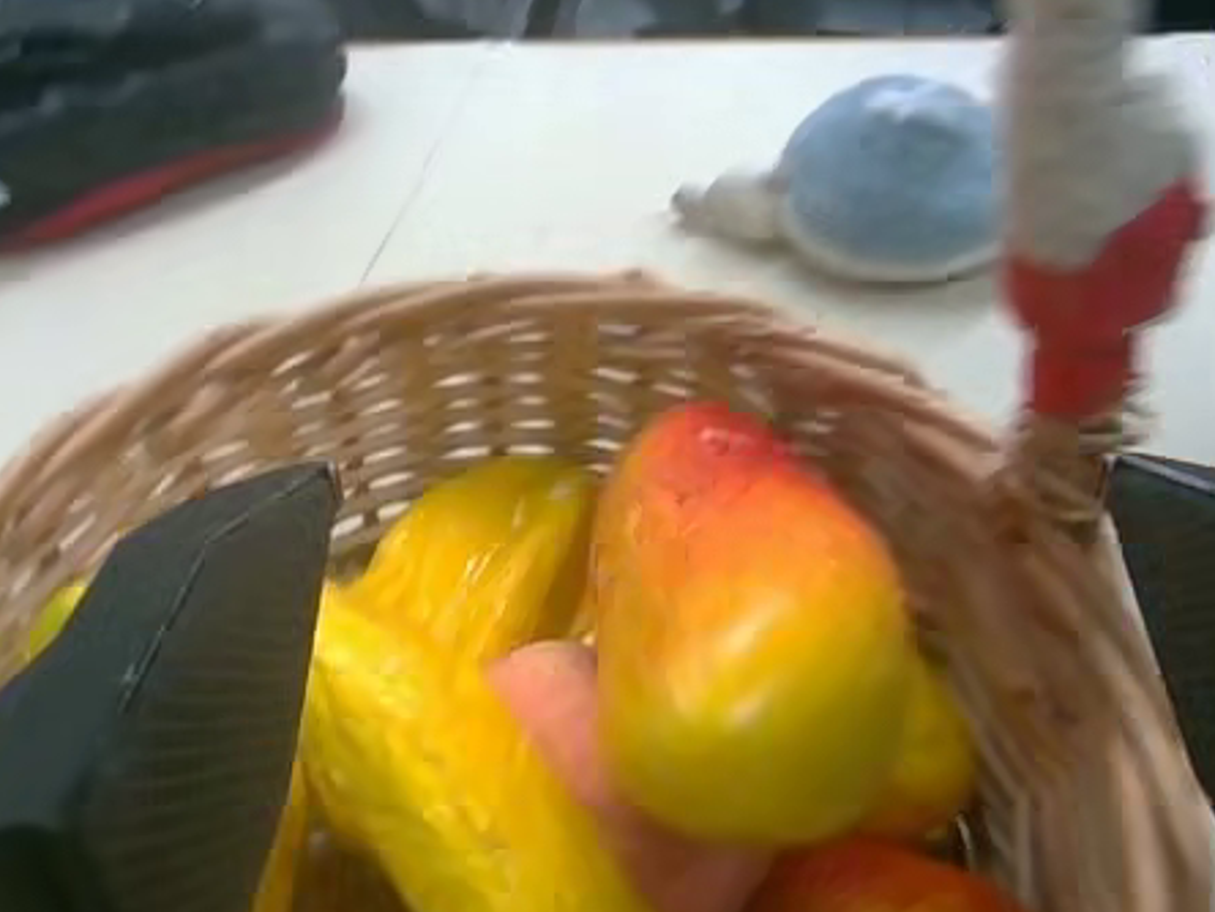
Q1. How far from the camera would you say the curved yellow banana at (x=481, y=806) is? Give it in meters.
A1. 0.147 meters

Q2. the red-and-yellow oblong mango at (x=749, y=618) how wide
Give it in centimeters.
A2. 4.7 centimeters

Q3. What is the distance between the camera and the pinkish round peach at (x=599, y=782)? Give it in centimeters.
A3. 16.0 centimeters

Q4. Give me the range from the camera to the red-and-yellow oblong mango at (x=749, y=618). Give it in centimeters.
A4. 15.2 centimeters

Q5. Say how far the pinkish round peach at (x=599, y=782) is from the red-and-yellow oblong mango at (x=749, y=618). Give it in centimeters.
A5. 3.5 centimeters

